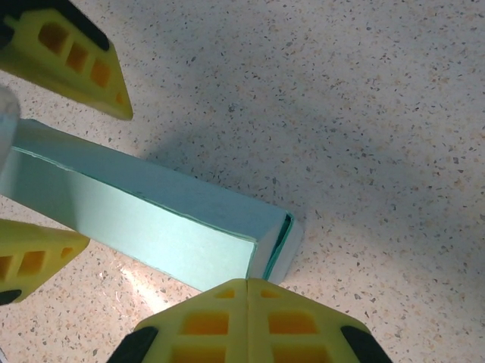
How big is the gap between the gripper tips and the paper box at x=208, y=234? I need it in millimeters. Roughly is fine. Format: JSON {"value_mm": 27}
